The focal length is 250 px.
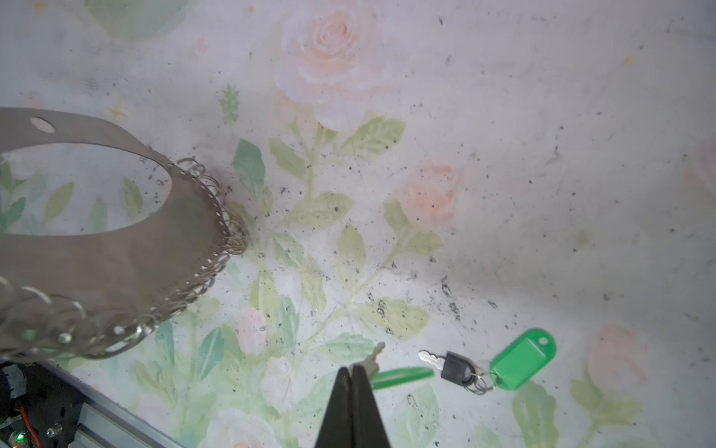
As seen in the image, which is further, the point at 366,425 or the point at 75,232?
the point at 75,232

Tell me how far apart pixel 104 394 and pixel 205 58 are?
34.2 cm

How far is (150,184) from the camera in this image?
25.6cm

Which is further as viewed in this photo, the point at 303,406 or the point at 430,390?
the point at 303,406

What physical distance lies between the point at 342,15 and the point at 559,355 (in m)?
0.298

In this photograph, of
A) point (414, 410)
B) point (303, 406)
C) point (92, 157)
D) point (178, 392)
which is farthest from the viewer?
point (92, 157)

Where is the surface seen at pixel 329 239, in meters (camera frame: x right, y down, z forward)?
(-0.019, 0.005, 0.213)

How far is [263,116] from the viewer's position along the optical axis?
22.9 centimetres

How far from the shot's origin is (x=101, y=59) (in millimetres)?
274

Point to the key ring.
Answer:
(117,264)

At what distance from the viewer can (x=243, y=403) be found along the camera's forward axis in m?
0.228

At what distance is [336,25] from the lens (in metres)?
0.215

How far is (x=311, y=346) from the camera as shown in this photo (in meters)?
0.215

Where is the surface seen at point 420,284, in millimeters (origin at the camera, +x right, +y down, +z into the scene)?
(54, 36, 196)

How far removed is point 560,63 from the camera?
0.583 feet

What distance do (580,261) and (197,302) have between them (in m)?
0.318

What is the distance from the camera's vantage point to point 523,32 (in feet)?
0.602

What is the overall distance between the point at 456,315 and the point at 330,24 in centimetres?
24.8
